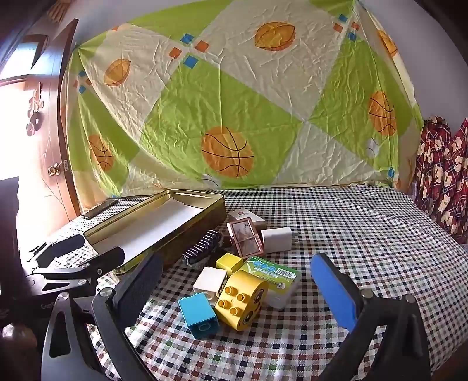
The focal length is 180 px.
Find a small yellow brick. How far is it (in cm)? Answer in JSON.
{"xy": [230, 262], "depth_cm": 22.8}
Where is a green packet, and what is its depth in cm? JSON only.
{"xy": [272, 275], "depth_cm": 20.0}
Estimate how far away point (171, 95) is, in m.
0.458
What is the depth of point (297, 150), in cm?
49.3
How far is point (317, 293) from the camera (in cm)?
18.8
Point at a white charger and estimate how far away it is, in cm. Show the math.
Location: (276, 239)
Edges: (262, 242), (292, 239)
Span in the image = √((292 - 262)² + (242 - 239)²) = 30 px
Actual span ≈ 4.8 cm
Distance from the camera = focal length × actual span / span in the image = 180 × 4.8 / 30 = 28.8 cm
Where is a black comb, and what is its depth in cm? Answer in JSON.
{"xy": [202, 248], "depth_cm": 24.5}
